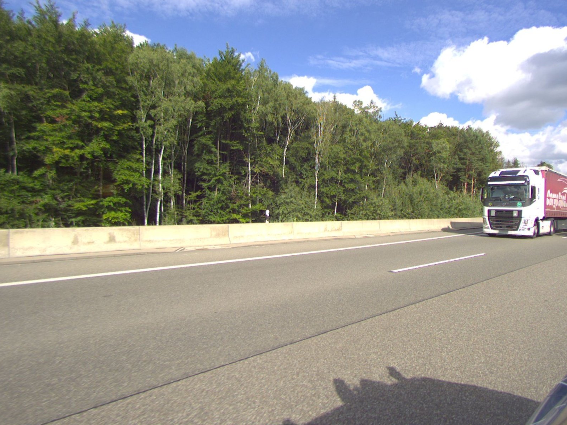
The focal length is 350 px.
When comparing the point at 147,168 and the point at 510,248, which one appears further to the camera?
the point at 147,168

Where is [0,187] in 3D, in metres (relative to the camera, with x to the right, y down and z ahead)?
(-21.76, -1.84, 27.30)

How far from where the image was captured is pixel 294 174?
4554 cm

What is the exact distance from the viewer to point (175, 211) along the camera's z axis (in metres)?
37.8

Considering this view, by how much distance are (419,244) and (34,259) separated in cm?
1380

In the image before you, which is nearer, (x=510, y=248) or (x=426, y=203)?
(x=510, y=248)

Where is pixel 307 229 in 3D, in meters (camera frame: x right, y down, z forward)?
(1.18, 0.80, 17.18)

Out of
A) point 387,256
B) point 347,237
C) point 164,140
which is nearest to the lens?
point 387,256

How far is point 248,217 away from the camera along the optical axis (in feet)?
130

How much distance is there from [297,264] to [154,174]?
31.6m

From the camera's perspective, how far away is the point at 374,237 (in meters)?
18.7

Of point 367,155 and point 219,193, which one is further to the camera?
point 367,155

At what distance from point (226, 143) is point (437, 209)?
42987 mm

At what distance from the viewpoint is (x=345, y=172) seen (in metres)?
49.6

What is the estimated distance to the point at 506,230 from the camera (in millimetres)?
19654

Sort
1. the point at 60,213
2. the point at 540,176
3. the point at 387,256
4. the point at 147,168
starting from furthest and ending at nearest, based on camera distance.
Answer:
the point at 147,168 > the point at 60,213 > the point at 540,176 > the point at 387,256

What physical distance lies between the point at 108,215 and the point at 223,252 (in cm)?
2252

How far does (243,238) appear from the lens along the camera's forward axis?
48.2ft

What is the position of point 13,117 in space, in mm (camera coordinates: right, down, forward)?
(-19620, -6688, 25767)

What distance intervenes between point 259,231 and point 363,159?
36.7m

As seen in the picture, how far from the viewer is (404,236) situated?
63.7ft

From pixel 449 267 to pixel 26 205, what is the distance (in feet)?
95.6

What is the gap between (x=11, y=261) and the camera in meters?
9.29
